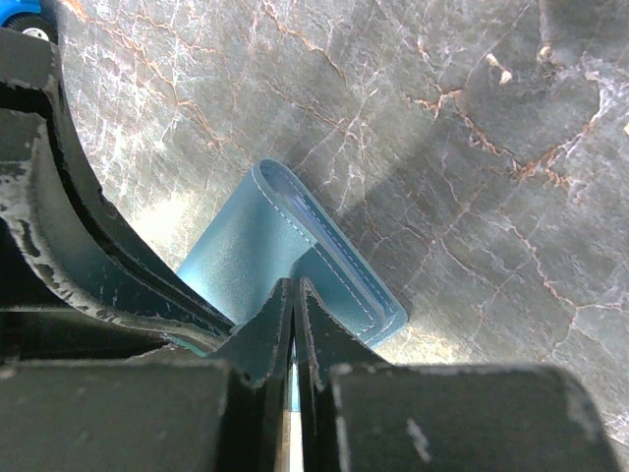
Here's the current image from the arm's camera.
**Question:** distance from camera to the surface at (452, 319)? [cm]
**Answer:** 13.9 cm

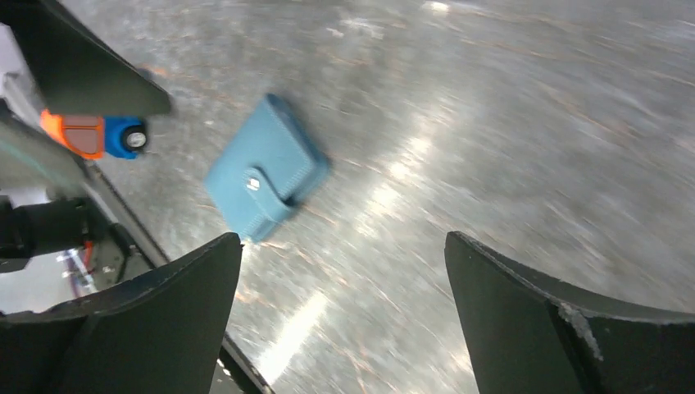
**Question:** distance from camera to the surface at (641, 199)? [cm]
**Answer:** 17.2 cm

